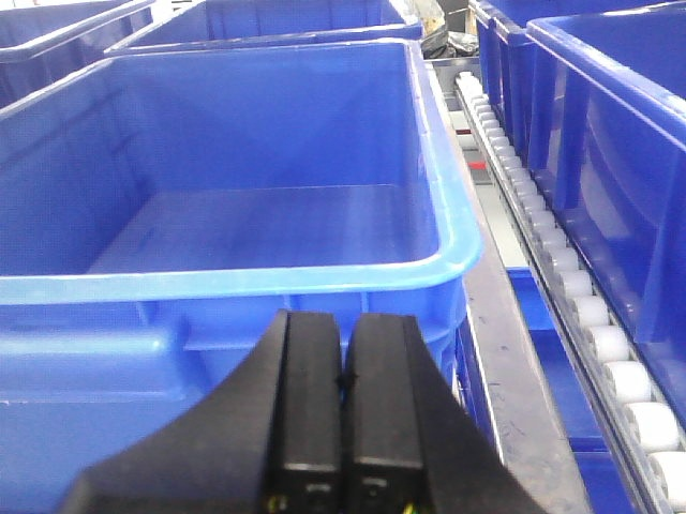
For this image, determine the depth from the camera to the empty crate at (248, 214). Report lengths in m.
0.575
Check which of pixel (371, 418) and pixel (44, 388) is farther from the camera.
pixel (44, 388)
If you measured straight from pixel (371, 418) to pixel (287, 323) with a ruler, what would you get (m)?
0.036
